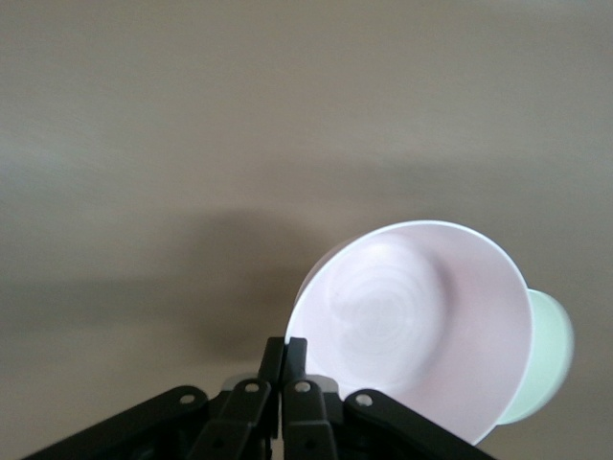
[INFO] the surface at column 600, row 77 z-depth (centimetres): 31.5
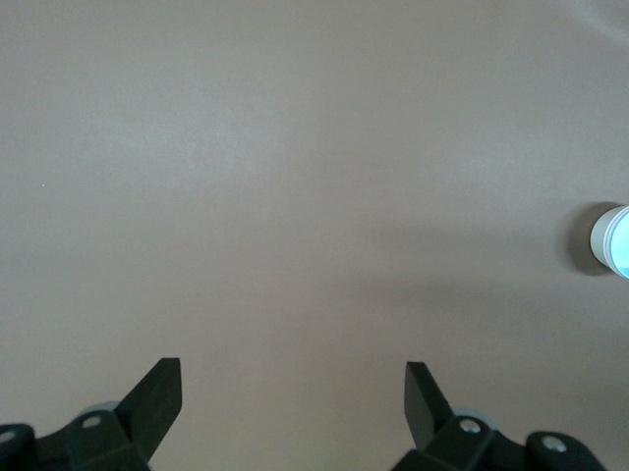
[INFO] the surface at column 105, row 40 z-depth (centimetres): 55.2
